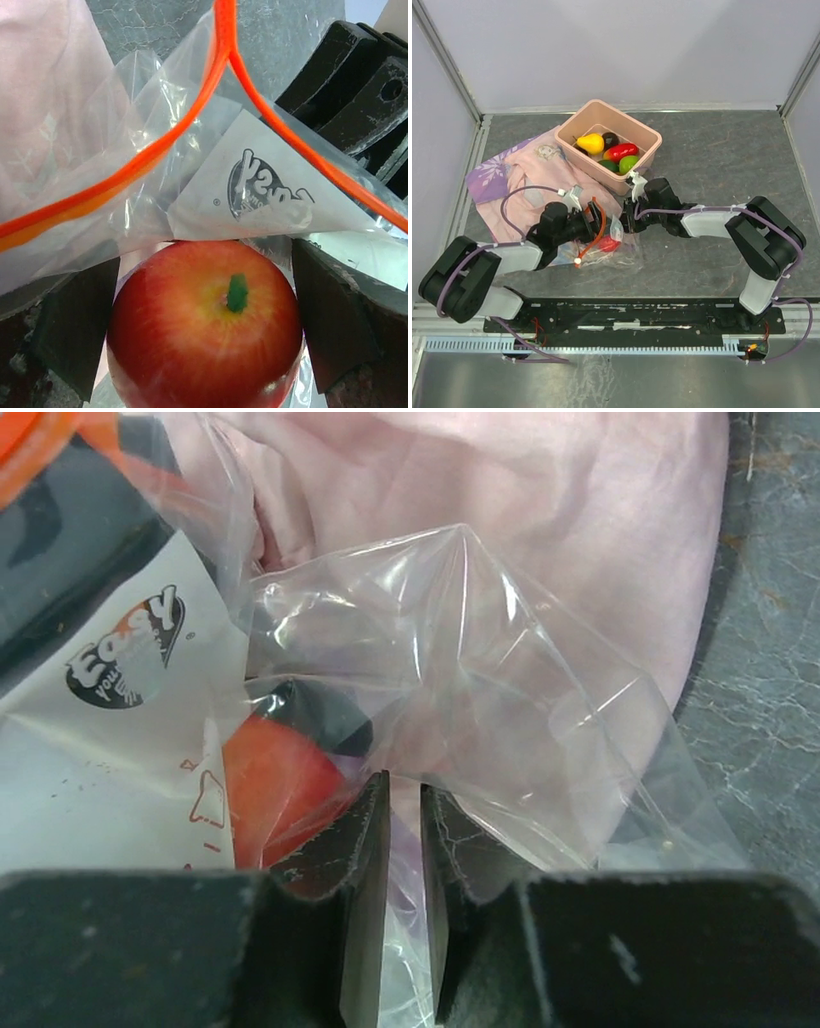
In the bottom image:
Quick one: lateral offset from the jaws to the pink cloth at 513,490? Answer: 3.0 cm right
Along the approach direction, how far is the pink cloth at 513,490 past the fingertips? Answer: approximately 5.4 cm
